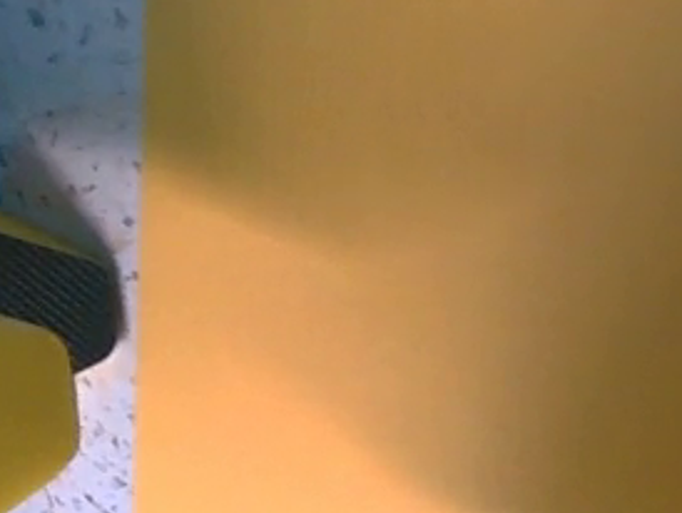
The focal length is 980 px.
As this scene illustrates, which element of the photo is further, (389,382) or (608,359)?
(389,382)

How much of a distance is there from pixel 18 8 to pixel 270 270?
0.213ft

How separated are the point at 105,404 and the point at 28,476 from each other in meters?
0.069

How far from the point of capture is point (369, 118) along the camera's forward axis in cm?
11.8

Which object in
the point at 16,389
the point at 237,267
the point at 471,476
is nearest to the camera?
the point at 16,389

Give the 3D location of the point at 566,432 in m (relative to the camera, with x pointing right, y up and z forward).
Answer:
(0.025, -0.020, 0.107)

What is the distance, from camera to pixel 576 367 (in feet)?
0.343

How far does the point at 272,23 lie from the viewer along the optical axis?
0.411 ft

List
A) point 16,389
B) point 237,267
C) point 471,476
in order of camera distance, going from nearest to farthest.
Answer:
point 16,389
point 471,476
point 237,267

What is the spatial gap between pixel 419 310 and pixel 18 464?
4.9 centimetres

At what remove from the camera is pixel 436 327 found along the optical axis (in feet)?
0.381

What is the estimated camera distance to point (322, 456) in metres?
0.133

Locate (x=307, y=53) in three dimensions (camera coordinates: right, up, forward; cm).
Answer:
(-0.4, 2.5, 12.2)

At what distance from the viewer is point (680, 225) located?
0.095m

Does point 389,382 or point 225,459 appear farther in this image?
point 225,459

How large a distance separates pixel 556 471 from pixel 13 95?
110 mm

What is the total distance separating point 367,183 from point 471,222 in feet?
0.051

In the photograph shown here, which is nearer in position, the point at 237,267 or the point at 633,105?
the point at 633,105

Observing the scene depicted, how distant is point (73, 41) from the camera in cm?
15.2

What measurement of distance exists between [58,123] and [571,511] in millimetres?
101

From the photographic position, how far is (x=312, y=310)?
12.9 cm

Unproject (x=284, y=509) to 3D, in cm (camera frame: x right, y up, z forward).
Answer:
(-0.8, -3.7, 14.0)

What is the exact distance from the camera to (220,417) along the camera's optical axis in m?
0.145
